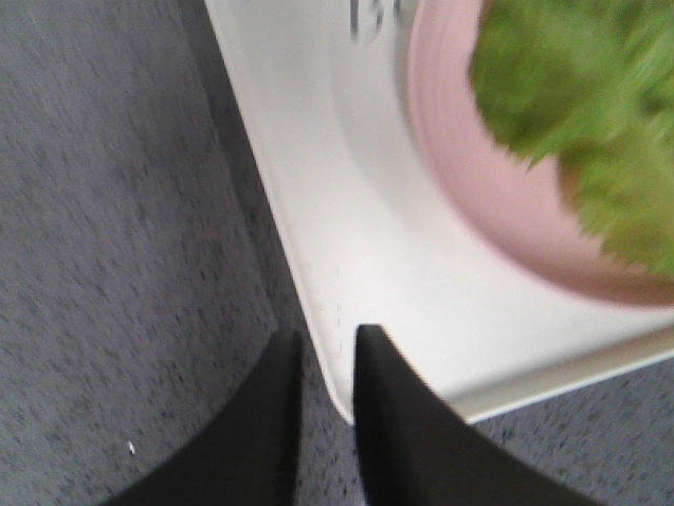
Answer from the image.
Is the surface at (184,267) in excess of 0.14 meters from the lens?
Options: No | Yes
Yes
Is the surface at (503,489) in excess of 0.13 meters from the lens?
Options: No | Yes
No
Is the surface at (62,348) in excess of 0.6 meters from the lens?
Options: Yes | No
No
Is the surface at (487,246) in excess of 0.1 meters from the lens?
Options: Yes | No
Yes
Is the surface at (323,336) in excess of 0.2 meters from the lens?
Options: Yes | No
Yes
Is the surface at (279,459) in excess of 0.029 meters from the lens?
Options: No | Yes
Yes
